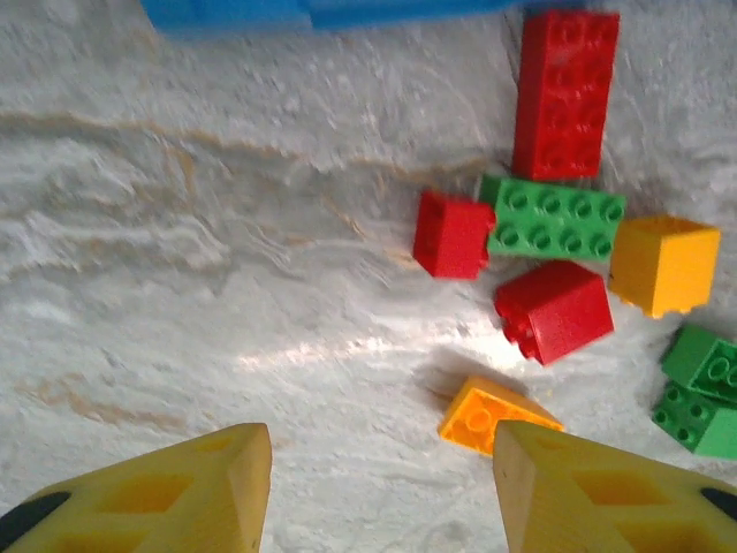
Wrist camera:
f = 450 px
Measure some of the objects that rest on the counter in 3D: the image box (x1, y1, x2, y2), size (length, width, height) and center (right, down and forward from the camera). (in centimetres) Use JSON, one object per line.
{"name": "red toy brick", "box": [512, 9, 620, 180], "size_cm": [6.3, 3.4, 2.1], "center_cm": [8.1, -7.5, 19.0]}
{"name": "red toy brick", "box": [412, 190, 495, 280], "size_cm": [3.1, 2.4, 3.1], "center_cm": [3.4, -1.9, 19.4]}
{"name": "red toy brick", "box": [494, 260, 614, 365], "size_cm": [4.5, 3.3, 3.1], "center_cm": [8.6, 1.5, 21.7]}

